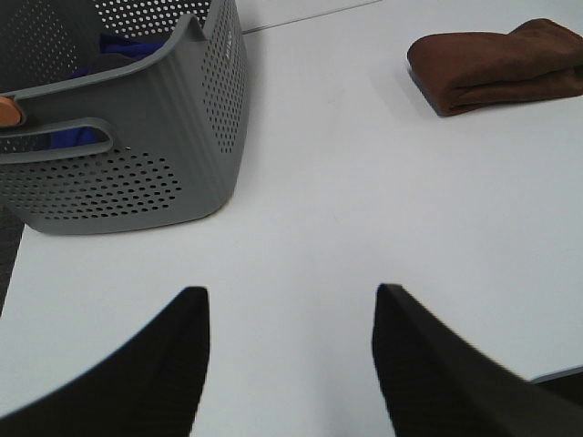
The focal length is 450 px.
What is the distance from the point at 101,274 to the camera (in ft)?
1.458

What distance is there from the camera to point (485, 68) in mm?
481

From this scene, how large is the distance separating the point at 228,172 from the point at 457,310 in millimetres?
251

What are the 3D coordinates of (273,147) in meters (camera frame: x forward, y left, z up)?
(0.522, 0.019, 0.060)

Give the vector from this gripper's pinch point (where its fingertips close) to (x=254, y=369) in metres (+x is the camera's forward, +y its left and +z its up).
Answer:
(0.239, 0.028, -0.104)

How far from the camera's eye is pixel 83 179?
15.69 inches

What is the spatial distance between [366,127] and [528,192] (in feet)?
0.595

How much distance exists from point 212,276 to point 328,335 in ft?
0.404

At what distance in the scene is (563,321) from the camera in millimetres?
346

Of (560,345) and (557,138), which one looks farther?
(557,138)

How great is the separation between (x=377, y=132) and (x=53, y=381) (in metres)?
0.397

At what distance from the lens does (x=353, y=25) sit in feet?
2.159

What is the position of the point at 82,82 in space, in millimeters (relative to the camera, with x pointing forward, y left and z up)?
(317, 145, 81)

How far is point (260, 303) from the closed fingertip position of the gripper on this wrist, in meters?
0.283

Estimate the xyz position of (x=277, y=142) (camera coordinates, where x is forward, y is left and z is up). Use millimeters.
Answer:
(526, 15, 66)

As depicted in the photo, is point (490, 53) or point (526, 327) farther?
point (490, 53)

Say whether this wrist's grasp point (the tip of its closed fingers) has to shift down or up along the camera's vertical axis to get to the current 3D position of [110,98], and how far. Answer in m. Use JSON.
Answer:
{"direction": "up", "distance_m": 0.105}

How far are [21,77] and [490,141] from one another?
20.14 inches

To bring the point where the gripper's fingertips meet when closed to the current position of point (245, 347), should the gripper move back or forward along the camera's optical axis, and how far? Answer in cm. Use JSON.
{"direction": "forward", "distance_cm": 25.2}

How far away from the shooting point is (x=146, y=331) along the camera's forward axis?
0.302 feet

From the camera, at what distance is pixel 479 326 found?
1.161 feet

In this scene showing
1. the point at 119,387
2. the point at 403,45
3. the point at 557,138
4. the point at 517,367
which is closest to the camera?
the point at 119,387

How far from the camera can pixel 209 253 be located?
1.442 feet

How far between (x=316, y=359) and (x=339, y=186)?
0.596 ft

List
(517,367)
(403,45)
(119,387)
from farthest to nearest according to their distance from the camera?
(403,45) → (517,367) → (119,387)

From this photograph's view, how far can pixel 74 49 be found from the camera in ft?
1.994

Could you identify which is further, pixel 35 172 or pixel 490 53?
pixel 490 53
